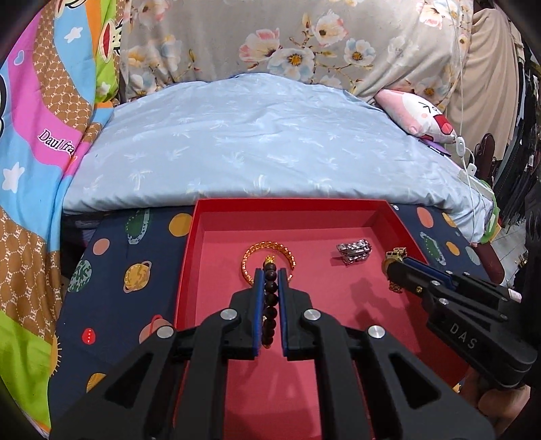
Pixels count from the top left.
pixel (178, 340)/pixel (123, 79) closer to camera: pixel (178, 340)
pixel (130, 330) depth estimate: 14.6 cm
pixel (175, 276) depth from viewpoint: 19.9 cm
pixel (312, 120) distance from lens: 52.5 cm
